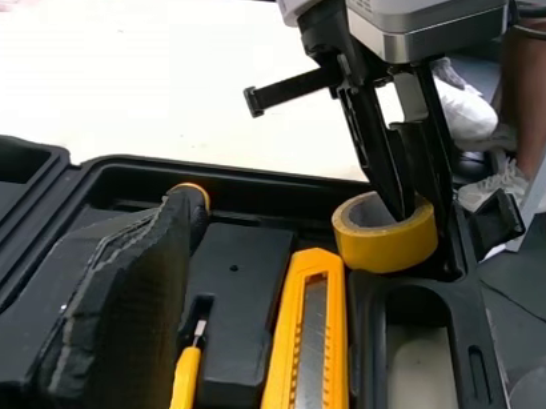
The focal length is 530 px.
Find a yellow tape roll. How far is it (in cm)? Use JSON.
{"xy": [376, 244], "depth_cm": 21.9}
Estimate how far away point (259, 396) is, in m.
0.18
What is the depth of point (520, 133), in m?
1.38
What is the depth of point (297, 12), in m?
0.22
